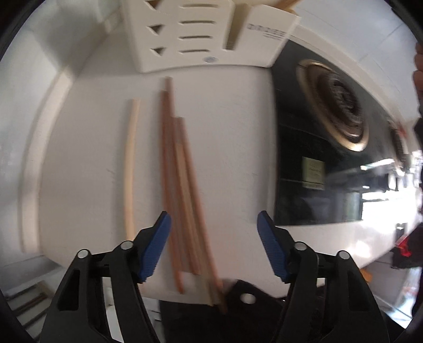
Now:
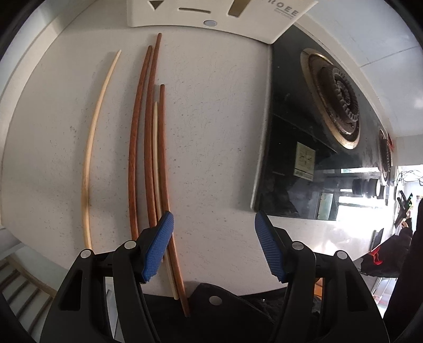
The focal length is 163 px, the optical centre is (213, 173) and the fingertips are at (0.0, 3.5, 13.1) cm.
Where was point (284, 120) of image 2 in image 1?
[291, 138]
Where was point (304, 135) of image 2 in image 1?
[312, 148]
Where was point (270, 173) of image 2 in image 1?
[284, 189]
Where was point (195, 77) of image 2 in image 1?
[207, 114]
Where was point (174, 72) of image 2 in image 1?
[189, 111]
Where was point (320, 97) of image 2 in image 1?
[321, 108]
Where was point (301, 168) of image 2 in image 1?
[312, 180]
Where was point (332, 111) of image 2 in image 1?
[334, 118]
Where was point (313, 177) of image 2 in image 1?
[325, 185]
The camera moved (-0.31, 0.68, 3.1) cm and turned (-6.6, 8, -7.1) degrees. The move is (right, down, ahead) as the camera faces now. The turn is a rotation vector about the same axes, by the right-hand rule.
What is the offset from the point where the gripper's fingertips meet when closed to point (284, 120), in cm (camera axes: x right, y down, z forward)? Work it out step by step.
Match in image 1: (291, 138)
Lens distortion: significant, but it mostly cancels in the depth
Without the rotation = (291, 138) rotated by (6.6, -8, 7.1) degrees = (271, 129)
Parallax in x = 271 - 284 = -13 px
Pixels from centre = 271 - 213 = 58 px
Depth = (focal length * move right - pixels from centre * move ahead) / parallax = (163 * (-0.31) - 58 * 3.1) / (-13) = (-50.53 - 179.8) / (-13) = -230.33 / (-13) = 17.7 cm
Right of the camera ≈ 8.7 cm
Down from the camera ≈ -6.5 cm
From the fingertips = (right, down, depth) - fingertips = (8.7, -6.5, 17.7) - (0.0, 3.5, 13.1) = (8.7, -10.0, 4.6) cm
Between the fingers? no
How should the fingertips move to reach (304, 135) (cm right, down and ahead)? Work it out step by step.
Match in image 1: (312, 148)
Lens distortion: too large to triangulate
Depth ≈ 19.5 cm
Right of the camera ≈ 12.7 cm
Down from the camera ≈ -5.3 cm
From the fingertips = (right, down, depth) - fingertips = (12.7, -5.3, 19.5) - (0.0, 3.5, 13.1) = (12.7, -8.8, 6.4) cm
Between the fingers? no
